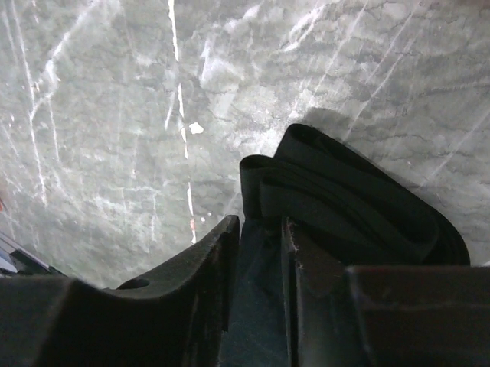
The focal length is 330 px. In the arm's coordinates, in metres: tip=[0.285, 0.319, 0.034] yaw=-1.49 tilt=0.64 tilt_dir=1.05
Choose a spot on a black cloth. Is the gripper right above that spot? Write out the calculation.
Black cloth: at (316, 185)
Where the gripper would land: (264, 220)
Gap right in the picture ~ 0.022 m
Gap up in the picture ~ 0.022 m
Picture right, in the arm's axes = (cos(yaw), sin(yaw)) = (cos(-1.49), sin(-1.49)) = (0.081, -0.997)
Picture up, in the arm's axes = (-sin(yaw), cos(yaw)) = (0.997, 0.081)
Move = gap right * picture right + gap up * picture up = 0.022 * (0.081, -0.997) + 0.022 * (0.997, 0.081) = (0.024, -0.020) m
New position = tip + move = (0.285, 0.319) + (0.024, -0.020) = (0.309, 0.299) m
Length of the move = sqrt(0.024**2 + (-0.020)**2) = 0.031 m
Lined up (within 0.02 m)? 0.031 >= 0.02, so no
